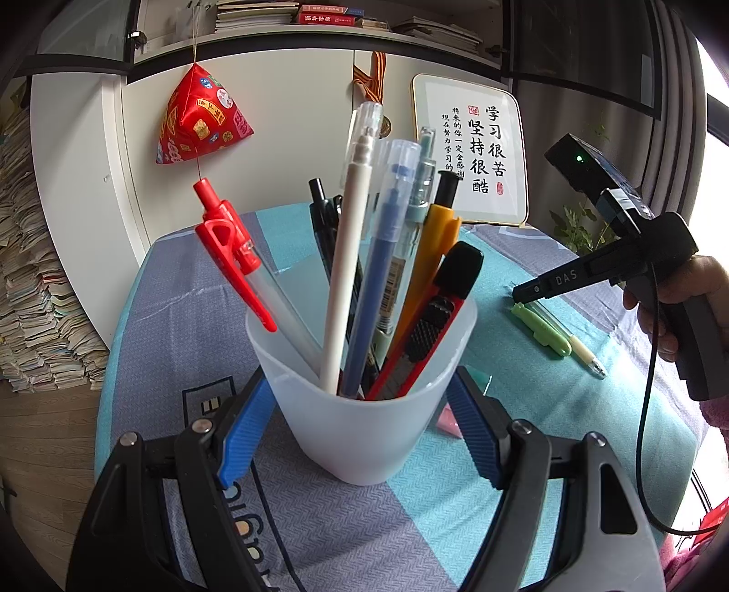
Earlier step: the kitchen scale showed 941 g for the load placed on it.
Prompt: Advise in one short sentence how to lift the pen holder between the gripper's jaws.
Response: Squeeze its sides gently and keep it upright so that nothing inside spills out.

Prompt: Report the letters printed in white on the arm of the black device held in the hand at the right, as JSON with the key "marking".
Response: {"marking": "DAS"}

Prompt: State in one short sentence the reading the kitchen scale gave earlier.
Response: The kitchen scale read 941 g.

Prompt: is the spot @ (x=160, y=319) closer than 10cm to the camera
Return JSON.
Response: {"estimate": false}

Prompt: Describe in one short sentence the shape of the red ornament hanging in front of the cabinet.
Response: It is roughly triangular, narrowing to a point at the top.

